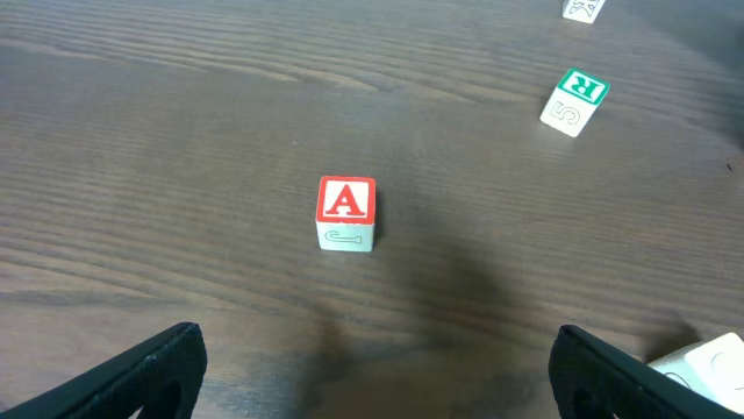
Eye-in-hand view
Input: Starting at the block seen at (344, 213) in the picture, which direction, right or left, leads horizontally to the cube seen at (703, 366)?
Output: Right
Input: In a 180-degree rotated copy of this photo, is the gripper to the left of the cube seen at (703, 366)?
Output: No
